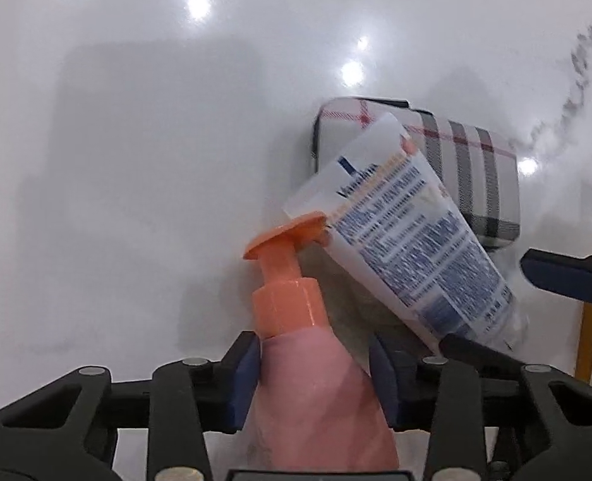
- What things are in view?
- Pump bottle, white tube, plaid item, black gripper
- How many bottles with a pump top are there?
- One
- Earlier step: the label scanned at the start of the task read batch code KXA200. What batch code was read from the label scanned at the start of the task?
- The batch code was KXA200.
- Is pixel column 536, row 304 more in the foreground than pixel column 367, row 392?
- No
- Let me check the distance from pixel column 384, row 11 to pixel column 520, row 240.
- I'd say 15.1 cm.
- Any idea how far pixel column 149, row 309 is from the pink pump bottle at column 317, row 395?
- Just about 7.7 cm.
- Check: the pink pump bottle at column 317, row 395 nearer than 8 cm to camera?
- No
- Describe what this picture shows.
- A black gripper is positioned around a pink bottle with an orange pump top, next to a white tube and a plaid item on a shiny white surface.
